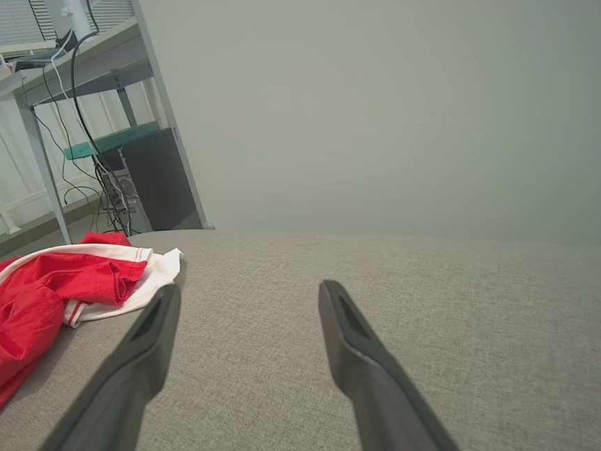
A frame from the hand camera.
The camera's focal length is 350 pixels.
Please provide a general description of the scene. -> The photo looks across a grey, fabric-like surface towards a plain, pale wall or panel, with two dark gripper fingers extending into view from the bottom edge. Crumpled fabric lies on the left side of the surface. In the upper left background stands a desk, with cables hanging down and a dark box-shaped object beneath it.
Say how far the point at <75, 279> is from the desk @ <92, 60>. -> about 0.871 m
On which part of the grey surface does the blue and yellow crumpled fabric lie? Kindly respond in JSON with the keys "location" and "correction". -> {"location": "left side of the grey surface", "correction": "The crumpled fabric is red and white, not blue and yellow."}
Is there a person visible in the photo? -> No, nobody is visible.
